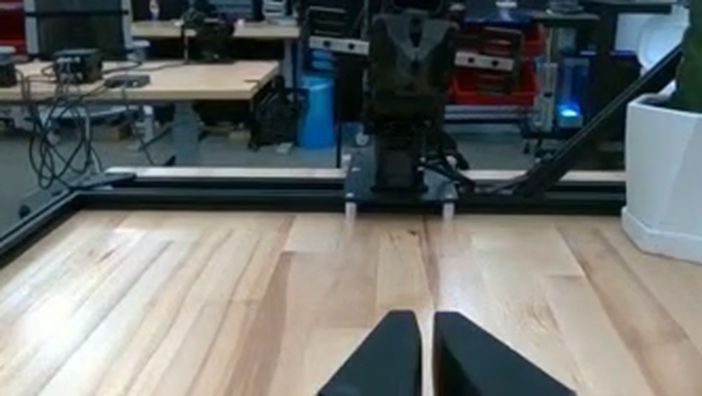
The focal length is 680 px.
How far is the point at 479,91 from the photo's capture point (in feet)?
14.689

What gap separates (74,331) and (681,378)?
1.415 ft

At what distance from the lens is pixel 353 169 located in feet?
2.697

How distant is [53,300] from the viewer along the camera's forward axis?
21.98 inches

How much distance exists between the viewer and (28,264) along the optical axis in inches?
24.89

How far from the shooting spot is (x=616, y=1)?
379.4 cm

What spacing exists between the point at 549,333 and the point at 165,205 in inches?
18.33

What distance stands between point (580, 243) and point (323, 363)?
330 mm

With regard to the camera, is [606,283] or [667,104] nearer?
[606,283]

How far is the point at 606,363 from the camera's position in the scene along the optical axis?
459 millimetres

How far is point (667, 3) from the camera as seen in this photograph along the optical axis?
3671 millimetres

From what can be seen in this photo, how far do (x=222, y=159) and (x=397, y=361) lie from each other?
3629mm

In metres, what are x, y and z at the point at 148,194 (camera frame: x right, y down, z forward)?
(-0.232, -0.003, 0.789)

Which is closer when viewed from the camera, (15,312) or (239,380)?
(239,380)

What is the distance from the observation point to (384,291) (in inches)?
22.41

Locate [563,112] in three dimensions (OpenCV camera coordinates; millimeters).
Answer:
(1366, -543, 4367)

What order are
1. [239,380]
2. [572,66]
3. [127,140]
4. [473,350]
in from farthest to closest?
[572,66] > [127,140] > [239,380] > [473,350]

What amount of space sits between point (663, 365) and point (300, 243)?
351mm

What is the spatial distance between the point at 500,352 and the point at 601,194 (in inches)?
28.70

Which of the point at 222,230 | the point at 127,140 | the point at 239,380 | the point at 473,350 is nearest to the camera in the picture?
the point at 473,350

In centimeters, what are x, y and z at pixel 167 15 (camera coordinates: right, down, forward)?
(-131.0, -130.2, 497.7)

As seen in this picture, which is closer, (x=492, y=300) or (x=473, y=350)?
(x=473, y=350)

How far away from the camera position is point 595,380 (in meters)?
0.439
